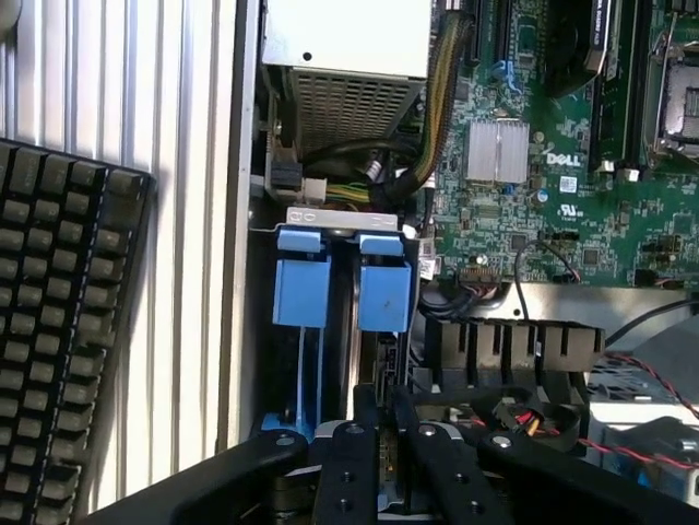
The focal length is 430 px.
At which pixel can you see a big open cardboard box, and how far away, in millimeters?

I don't see a big open cardboard box.

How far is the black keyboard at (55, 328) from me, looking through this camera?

289 mm

